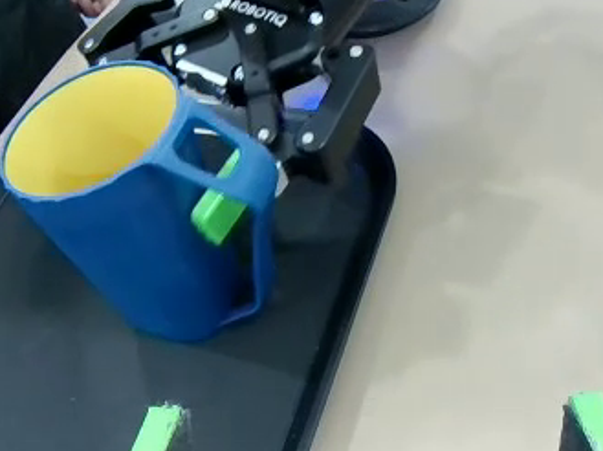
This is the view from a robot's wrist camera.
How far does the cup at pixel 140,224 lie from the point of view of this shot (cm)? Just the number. 24.7
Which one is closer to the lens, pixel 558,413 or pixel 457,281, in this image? pixel 558,413
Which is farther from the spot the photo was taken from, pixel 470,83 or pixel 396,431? pixel 470,83
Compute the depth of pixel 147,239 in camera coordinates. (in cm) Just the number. 25.3
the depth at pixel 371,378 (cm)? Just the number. 29.5
